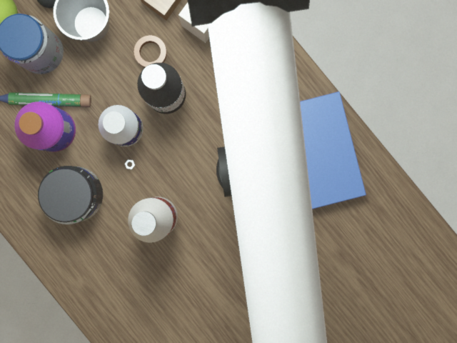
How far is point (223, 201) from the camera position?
1375 millimetres

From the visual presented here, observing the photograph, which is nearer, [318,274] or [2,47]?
[318,274]

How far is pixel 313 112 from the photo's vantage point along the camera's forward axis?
1.344 m

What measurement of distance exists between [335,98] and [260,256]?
79.1cm

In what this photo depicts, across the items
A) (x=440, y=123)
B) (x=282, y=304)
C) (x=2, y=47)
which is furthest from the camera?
(x=440, y=123)

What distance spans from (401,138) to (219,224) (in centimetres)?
106.8

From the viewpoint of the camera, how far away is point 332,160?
1.343m

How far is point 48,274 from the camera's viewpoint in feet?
4.508

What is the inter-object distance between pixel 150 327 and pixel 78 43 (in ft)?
1.454

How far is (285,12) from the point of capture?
546mm

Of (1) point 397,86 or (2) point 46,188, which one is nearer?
(2) point 46,188

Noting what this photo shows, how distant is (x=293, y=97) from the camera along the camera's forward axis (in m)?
0.560

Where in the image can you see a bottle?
(44, 127)

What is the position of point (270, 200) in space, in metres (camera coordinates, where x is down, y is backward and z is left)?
(0.018, -0.568, -0.026)

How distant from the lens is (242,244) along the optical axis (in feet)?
1.944

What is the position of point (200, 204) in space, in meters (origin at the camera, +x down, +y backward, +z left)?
(0.049, -1.375, 0.043)

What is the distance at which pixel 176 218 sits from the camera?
135.0 centimetres

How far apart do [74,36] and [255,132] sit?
803mm
